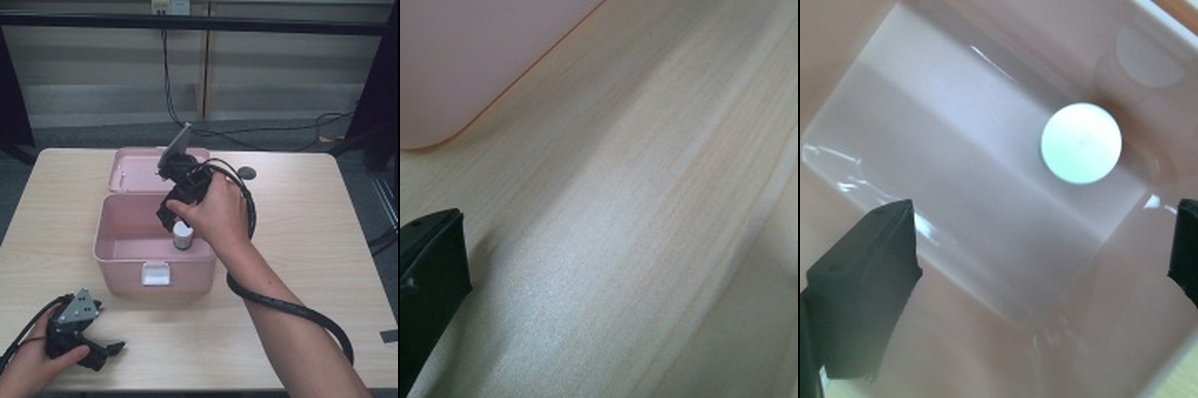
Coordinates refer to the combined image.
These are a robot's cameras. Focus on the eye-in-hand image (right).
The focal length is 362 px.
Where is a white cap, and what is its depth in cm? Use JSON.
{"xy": [1079, 145], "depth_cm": 17.9}
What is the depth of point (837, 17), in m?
0.210
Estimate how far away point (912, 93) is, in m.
0.237
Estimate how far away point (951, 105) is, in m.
0.236
